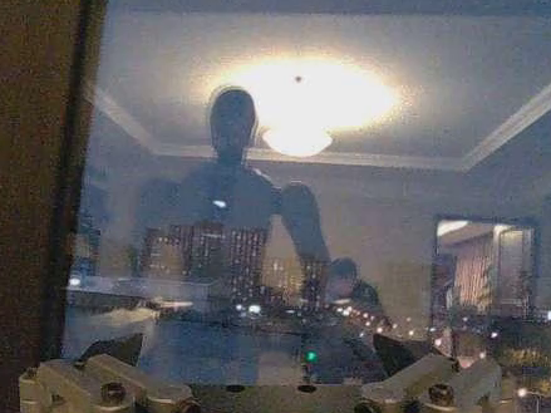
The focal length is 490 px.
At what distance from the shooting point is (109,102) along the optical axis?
244 mm

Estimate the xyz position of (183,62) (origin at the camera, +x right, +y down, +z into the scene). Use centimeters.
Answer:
(-4.7, -7.3, 25.0)

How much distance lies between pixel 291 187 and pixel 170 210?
62 millimetres

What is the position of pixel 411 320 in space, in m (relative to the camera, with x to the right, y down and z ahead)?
(0.062, 0.053, 0.229)

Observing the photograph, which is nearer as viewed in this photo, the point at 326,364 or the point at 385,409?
the point at 385,409

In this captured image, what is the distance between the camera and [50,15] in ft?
0.785

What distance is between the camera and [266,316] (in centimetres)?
23.1

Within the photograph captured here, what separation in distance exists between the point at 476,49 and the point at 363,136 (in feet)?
0.244

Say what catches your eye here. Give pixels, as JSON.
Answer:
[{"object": "glass", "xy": [342, 176]}]

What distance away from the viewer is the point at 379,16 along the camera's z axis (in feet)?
0.857

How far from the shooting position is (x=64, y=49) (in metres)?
0.236

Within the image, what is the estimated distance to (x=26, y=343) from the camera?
0.691 ft

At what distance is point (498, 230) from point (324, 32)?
0.135m

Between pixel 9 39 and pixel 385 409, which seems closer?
pixel 385 409

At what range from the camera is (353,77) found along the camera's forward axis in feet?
0.845

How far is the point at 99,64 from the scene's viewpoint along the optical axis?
247mm

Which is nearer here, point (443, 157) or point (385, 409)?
point (385, 409)

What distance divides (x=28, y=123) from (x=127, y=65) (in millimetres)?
57
